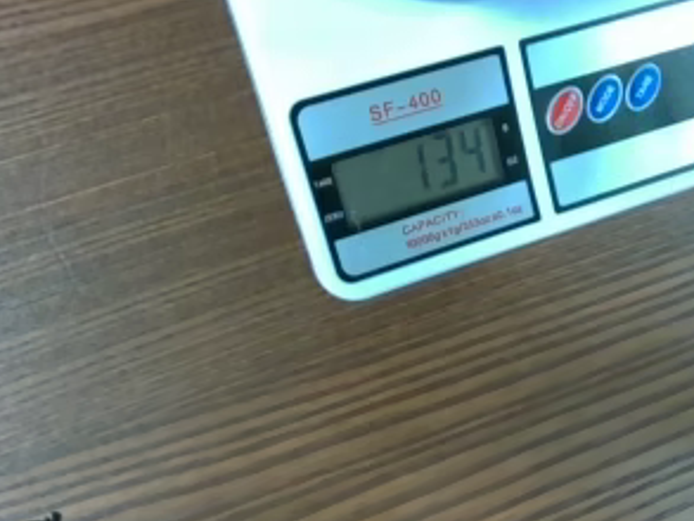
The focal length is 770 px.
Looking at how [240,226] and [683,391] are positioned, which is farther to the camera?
[683,391]

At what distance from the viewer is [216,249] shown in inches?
9.67

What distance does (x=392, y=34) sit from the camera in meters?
0.23

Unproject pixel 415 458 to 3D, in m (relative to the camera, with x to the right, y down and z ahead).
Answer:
(0.024, 0.067, 0.258)

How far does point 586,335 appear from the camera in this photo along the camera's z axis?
264 millimetres

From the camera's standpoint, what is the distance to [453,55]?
9.03 inches

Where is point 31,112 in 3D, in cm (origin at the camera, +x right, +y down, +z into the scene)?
(-8.9, -4.2, 23.6)

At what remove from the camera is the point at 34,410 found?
241mm

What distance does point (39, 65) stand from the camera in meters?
0.24

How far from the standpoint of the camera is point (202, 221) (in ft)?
0.80

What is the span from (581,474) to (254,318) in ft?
0.42

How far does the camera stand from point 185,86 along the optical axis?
0.792 ft

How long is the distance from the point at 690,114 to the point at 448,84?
0.279 feet

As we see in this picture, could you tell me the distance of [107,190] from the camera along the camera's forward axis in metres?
0.24

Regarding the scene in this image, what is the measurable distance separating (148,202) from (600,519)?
7.53 inches

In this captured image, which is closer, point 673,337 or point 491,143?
point 491,143

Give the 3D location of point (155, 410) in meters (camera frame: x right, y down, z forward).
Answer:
(-0.059, 0.047, 0.246)

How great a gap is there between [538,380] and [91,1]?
184 mm

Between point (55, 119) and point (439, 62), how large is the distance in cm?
11.3

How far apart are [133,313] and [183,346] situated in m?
0.02

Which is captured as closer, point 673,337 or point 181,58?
point 181,58
